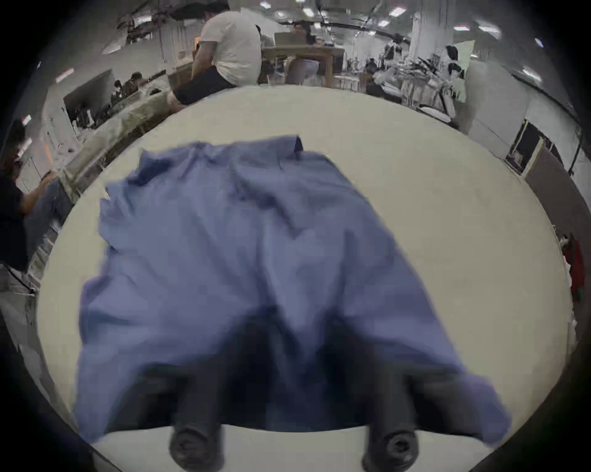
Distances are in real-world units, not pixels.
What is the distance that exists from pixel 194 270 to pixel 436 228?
0.807 ft

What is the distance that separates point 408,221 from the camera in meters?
0.149

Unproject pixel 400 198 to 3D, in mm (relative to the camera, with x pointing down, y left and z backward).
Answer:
(-42, -115, -168)

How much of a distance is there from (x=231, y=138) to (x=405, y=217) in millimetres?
272

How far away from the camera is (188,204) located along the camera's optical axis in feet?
0.617

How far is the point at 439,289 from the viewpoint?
11.0cm

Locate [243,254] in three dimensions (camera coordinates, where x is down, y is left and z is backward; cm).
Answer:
(1.7, 4.8, -15.5)

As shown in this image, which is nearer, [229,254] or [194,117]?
[229,254]

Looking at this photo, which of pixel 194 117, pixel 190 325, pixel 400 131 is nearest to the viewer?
pixel 190 325

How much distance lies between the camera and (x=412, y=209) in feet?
0.523

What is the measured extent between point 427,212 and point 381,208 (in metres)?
0.061

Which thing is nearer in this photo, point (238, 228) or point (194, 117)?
point (238, 228)

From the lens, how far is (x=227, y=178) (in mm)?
207

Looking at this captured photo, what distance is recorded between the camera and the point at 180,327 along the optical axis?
0.377 ft

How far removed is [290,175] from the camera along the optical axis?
19.6 cm

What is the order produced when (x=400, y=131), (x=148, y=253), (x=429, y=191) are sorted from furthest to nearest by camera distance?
(x=400, y=131), (x=429, y=191), (x=148, y=253)

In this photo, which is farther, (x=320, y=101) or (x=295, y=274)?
(x=320, y=101)

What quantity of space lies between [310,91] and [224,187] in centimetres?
56.9

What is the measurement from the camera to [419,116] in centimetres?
44.7

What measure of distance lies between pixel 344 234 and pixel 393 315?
8.3 centimetres

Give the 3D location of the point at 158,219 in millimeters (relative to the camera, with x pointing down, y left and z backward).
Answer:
(-22, 177, -179)

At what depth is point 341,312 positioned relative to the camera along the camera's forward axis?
0.407 ft
